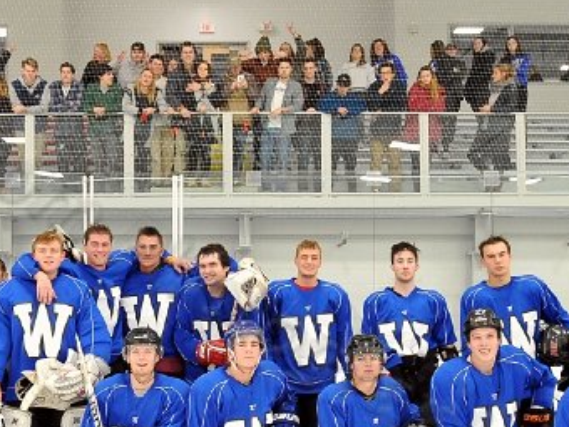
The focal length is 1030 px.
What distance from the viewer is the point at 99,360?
3.99m

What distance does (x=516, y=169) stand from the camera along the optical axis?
7.68 metres

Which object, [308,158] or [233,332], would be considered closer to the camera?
[233,332]

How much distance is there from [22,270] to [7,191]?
285cm

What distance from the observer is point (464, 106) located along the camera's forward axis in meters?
8.79

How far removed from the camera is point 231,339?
3816 mm

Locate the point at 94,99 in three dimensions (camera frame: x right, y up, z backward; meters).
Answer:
(-1.49, 0.88, -8.10)

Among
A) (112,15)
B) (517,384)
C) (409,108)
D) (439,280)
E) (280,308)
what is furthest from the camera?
(112,15)

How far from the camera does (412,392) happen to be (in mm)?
4402

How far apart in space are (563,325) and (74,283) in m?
2.08

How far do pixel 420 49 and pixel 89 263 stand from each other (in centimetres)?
814

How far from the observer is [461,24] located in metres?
12.3

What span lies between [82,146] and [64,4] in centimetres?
530

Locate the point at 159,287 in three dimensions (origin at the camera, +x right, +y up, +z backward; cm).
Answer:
(-58, -34, -474)

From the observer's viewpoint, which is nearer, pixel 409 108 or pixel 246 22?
pixel 409 108

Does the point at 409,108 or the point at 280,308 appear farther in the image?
the point at 409,108

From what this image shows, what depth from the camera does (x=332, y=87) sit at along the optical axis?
26.9 feet

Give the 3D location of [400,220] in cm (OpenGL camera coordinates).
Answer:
(80, -6, -731)

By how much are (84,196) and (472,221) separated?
2.71 metres

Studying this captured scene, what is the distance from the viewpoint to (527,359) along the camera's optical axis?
3817 mm

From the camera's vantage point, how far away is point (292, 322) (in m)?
4.54

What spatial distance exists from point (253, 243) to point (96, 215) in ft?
3.78

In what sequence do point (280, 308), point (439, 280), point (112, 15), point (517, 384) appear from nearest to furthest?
point (517, 384)
point (280, 308)
point (439, 280)
point (112, 15)
